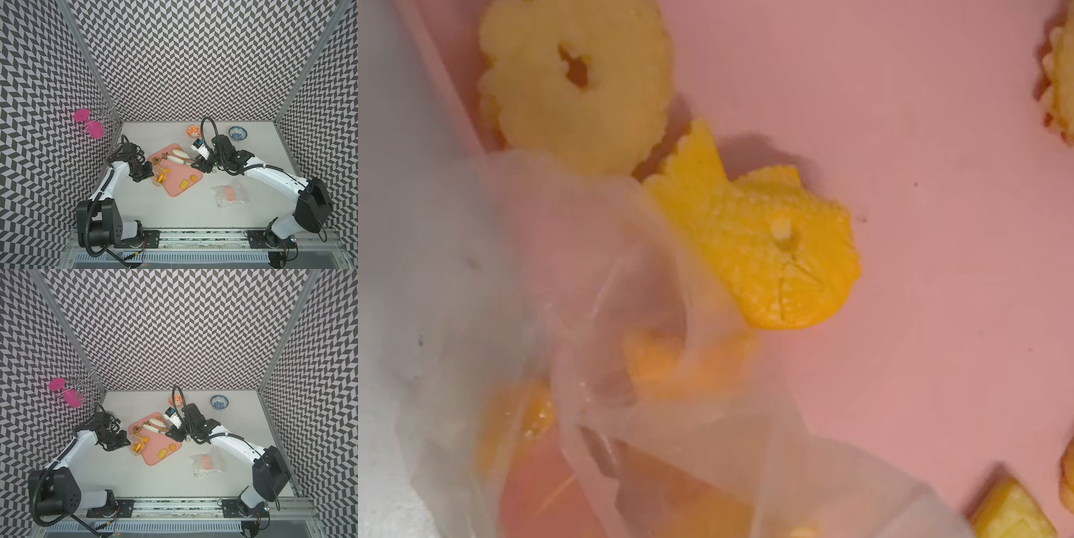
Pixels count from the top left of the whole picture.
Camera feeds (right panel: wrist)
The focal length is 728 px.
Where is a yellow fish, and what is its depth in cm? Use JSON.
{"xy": [779, 258], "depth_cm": 16.7}
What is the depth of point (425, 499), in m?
0.167
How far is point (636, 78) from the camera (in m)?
0.155
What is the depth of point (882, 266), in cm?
20.6
